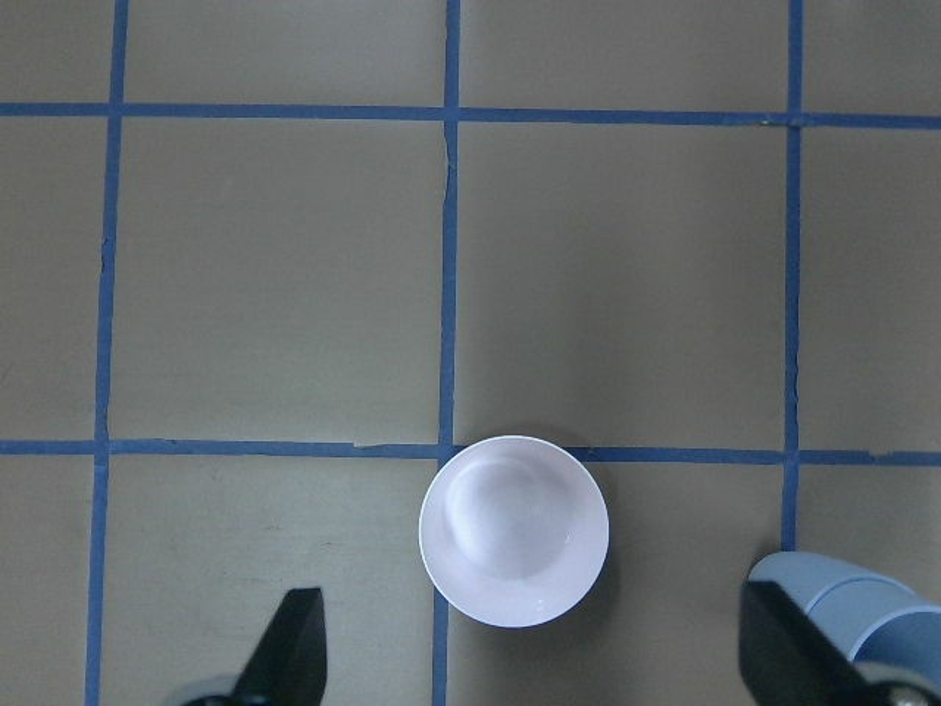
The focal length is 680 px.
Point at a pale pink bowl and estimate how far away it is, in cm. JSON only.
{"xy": [513, 530], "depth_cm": 47.1}
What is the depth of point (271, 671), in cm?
11.4
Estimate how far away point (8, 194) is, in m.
0.482
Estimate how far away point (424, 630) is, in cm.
47.0
